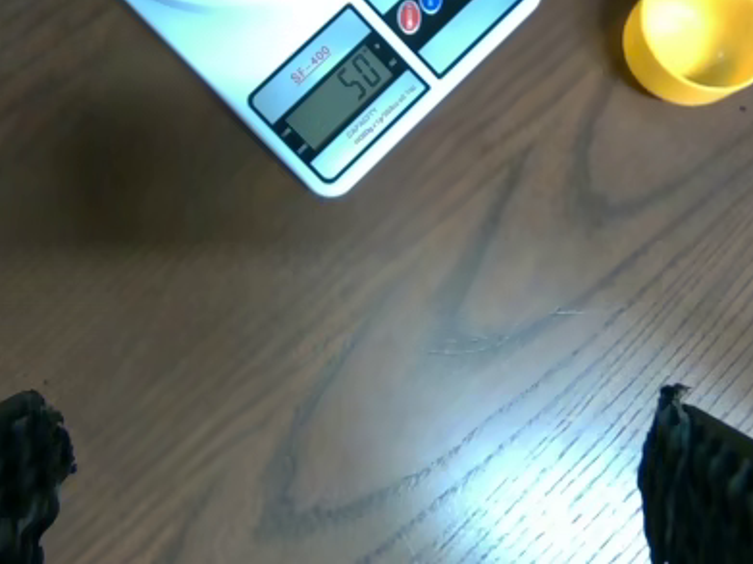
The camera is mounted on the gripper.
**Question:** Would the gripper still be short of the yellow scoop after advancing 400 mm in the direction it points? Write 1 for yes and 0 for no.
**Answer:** 0

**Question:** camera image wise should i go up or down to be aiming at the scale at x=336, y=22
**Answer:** Up

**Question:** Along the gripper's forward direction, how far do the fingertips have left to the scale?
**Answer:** 232 mm

